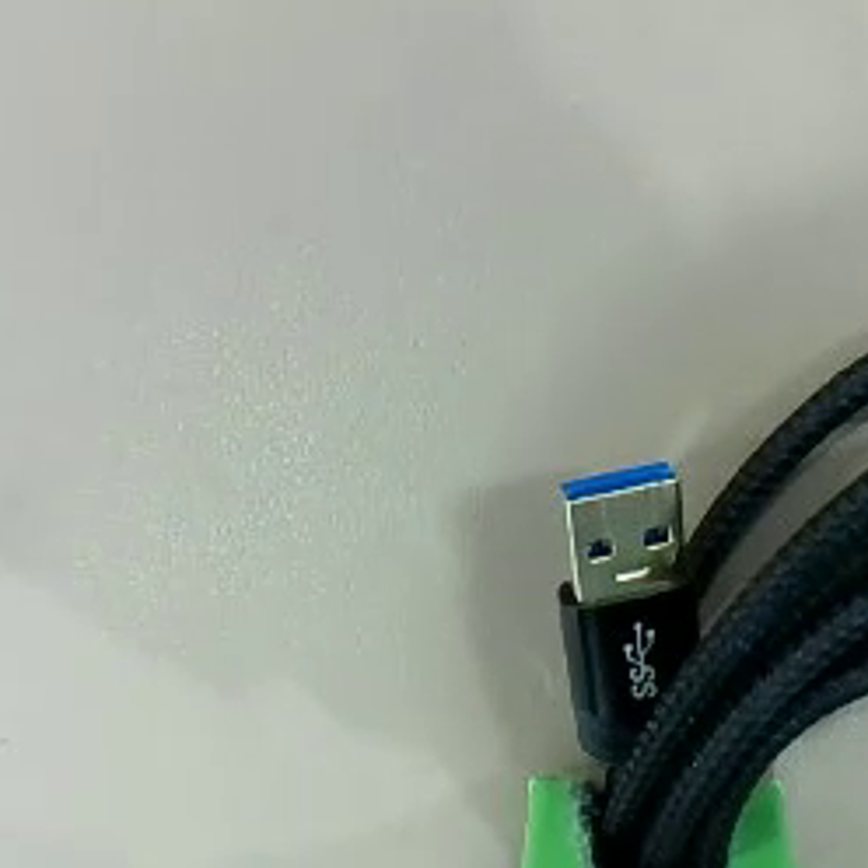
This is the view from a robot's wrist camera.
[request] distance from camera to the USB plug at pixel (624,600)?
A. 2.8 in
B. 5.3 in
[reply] B
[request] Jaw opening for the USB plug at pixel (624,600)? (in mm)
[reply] 14 mm.
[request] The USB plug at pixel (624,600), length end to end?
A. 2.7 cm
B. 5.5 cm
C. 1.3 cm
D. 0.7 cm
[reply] A
